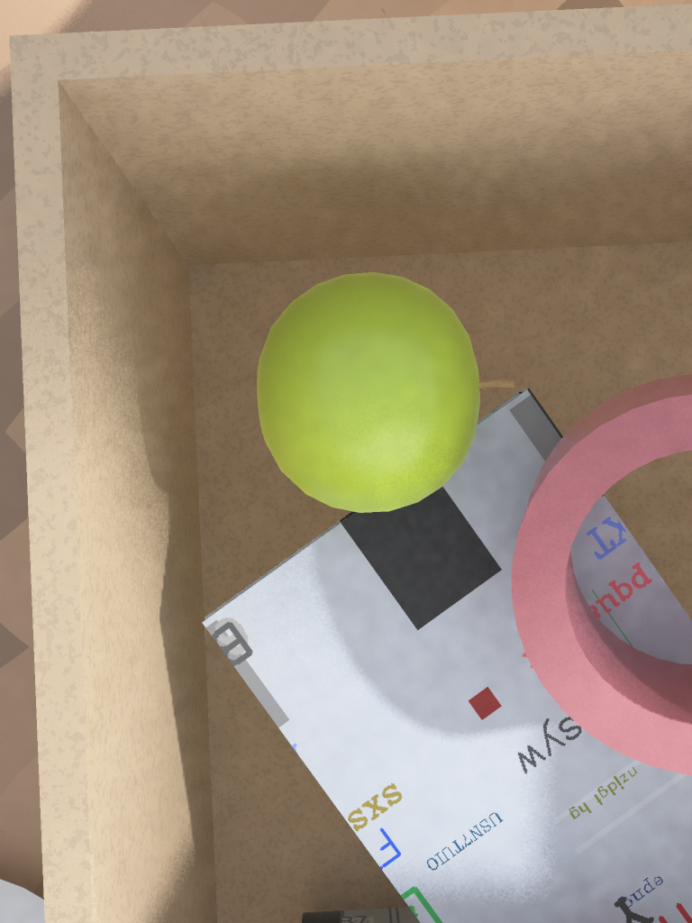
From where the picture was taken, the spot at pixel (547, 226) is about 0.438 m away.
The camera is separated from the spot at pixel (224, 896) by 0.472 m.
Along the camera's viewing axis, the spot at pixel (610, 555) is 0.359 m out.
Measured in 3D, the distance from the spot at pixel (610, 555) to the spot at pixel (448, 70) is 0.164 m.
Measured from the camera, the spot at pixel (580, 728) is 0.360 m away.
The distance from the camera to the spot at pixel (391, 45) comes out to 0.262 m.
The spot at pixel (221, 781) lies at roughly 0.473 m from the camera.
